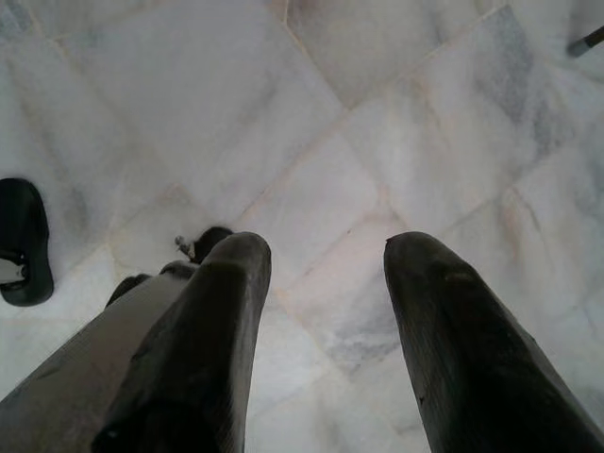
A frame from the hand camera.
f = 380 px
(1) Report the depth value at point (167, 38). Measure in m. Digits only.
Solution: 0.580
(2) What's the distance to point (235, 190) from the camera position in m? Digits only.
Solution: 0.622
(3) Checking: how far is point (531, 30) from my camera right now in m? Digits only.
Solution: 0.657
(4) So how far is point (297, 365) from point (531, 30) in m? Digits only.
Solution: 0.712
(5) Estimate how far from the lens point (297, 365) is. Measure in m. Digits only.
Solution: 0.678
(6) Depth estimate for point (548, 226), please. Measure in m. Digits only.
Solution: 0.714
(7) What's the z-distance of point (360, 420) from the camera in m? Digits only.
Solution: 0.708
